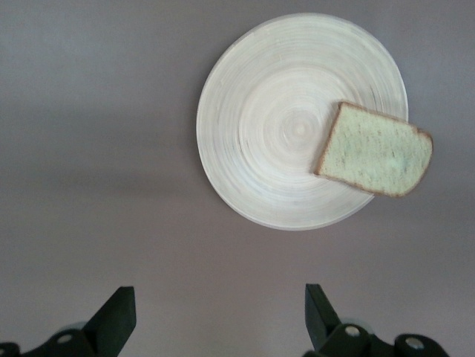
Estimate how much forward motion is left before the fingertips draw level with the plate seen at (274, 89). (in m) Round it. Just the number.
0.26

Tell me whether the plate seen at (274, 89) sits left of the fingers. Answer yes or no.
no

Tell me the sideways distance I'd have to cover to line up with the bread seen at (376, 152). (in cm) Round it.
20 to the right

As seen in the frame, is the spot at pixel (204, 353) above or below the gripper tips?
below

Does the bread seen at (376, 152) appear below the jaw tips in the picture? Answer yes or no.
no

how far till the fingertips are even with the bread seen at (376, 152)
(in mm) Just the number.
253

